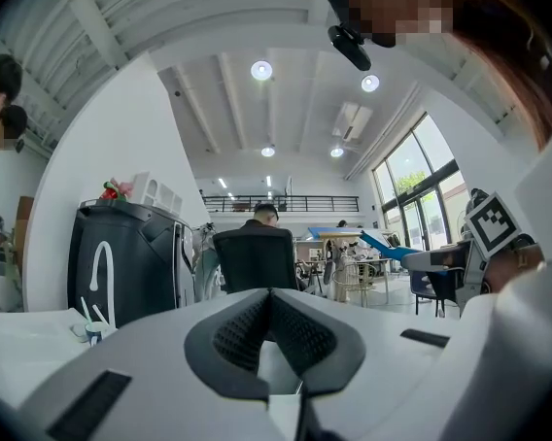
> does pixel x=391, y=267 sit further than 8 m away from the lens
no
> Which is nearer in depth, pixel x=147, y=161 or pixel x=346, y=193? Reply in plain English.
That's pixel x=147, y=161.
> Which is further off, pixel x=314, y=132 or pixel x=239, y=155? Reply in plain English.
I'd go with pixel x=239, y=155.
